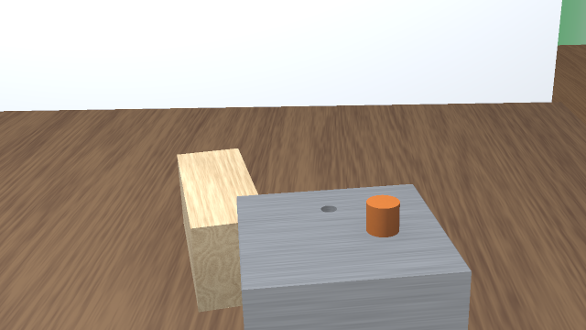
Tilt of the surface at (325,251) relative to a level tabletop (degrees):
0
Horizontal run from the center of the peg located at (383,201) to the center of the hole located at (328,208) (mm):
30
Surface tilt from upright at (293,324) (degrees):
0
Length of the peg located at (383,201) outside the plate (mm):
12
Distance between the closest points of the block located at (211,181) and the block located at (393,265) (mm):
32
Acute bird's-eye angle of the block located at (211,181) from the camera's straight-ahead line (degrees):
12
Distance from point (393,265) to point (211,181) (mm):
179
